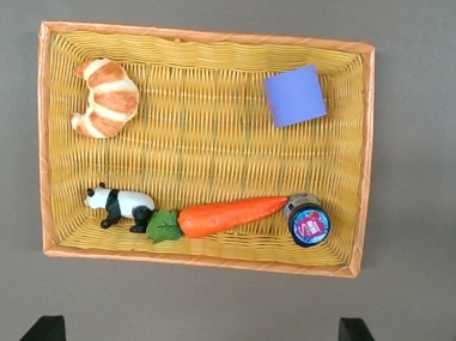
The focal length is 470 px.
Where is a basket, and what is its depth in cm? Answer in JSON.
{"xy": [201, 141], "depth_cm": 61.6}
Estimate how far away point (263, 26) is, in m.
0.601
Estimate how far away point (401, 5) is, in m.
0.596
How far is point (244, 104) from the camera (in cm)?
61.0
